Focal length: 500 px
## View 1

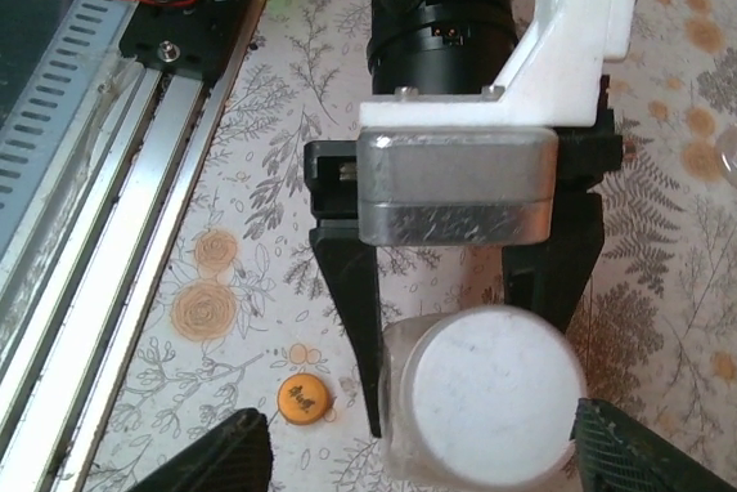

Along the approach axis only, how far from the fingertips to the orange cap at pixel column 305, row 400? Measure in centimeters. 15.4 cm
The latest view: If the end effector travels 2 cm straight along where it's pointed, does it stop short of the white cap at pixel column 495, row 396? no
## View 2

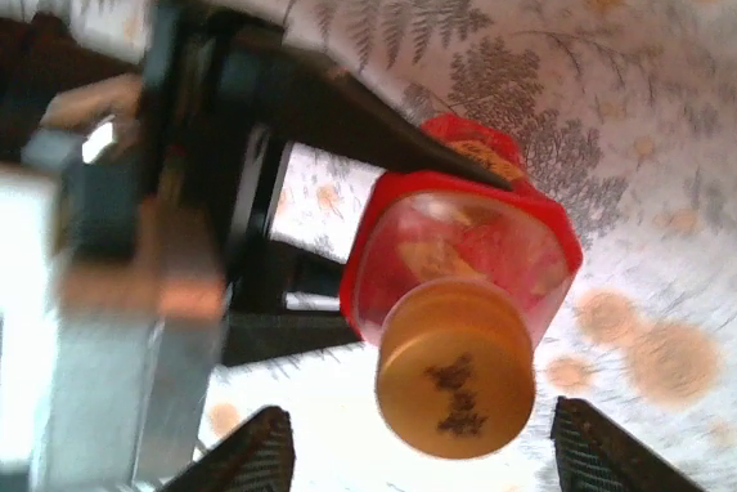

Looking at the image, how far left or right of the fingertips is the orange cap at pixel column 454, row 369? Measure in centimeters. right by 0.5 cm
